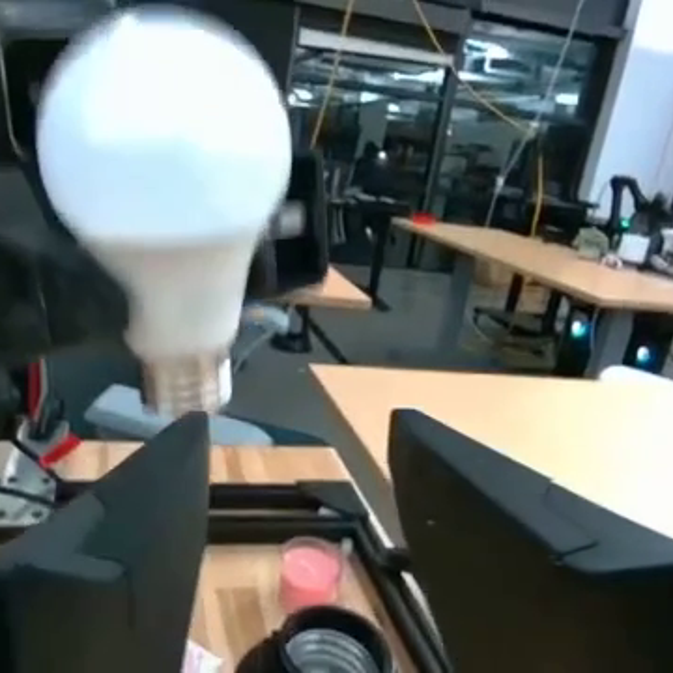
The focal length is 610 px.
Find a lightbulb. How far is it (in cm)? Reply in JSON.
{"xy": [161, 128], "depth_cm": 11.9}
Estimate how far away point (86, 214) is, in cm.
12.8
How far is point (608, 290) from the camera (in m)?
2.339
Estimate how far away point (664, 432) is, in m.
0.969
